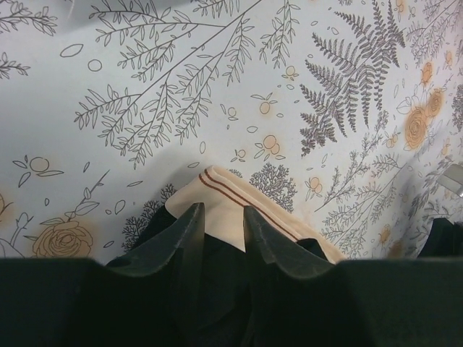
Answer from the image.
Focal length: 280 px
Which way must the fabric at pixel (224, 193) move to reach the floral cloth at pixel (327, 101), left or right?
Right.
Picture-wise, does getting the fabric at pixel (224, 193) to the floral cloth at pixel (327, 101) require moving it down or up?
Up.
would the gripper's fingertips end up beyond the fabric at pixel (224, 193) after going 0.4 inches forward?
Nope.
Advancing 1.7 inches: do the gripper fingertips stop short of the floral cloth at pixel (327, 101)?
Yep.
